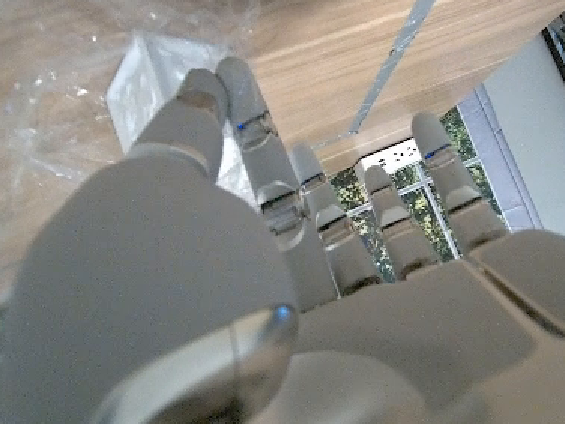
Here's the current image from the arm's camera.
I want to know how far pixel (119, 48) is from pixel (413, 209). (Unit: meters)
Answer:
0.670
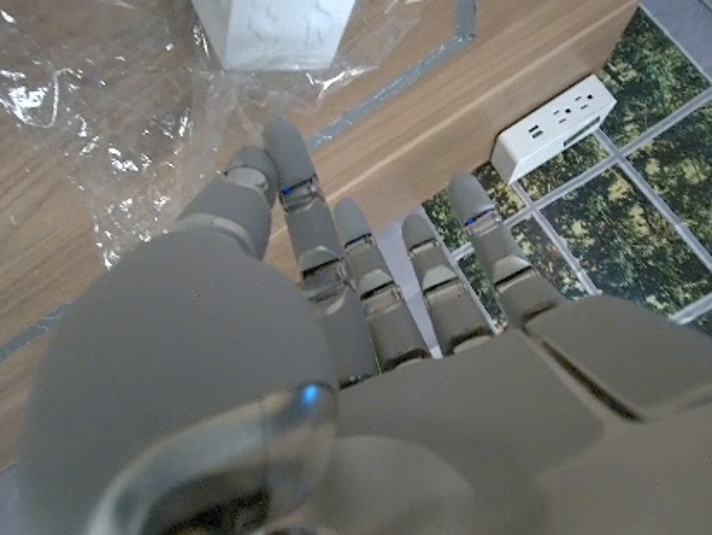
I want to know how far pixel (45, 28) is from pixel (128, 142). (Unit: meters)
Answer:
0.070
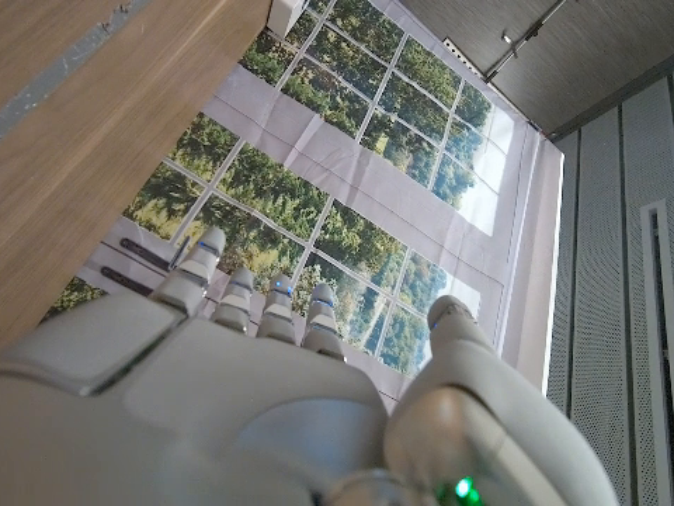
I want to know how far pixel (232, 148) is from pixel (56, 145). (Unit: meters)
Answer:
0.321
